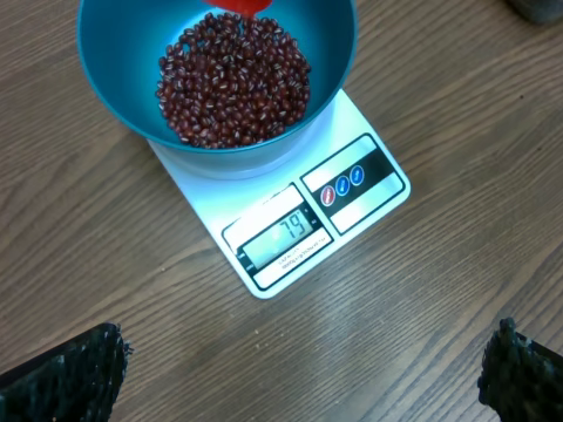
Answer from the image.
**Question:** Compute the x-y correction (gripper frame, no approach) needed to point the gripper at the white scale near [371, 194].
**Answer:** Right 4.8 centimeters; down 4.9 centimeters

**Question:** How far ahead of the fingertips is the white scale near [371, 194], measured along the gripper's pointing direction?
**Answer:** 20.9 centimeters

